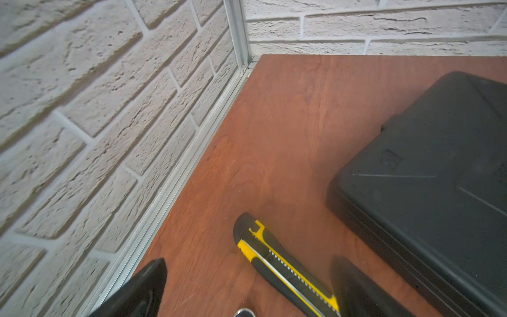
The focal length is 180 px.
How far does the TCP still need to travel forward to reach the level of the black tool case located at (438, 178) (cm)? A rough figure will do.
8

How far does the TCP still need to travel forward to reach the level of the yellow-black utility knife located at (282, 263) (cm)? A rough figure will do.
6

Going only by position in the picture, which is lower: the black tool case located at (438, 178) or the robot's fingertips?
the robot's fingertips

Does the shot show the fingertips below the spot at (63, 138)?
yes

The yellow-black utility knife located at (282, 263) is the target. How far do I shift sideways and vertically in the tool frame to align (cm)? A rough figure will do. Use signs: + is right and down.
4, 9

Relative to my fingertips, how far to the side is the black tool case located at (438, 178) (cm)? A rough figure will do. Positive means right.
17

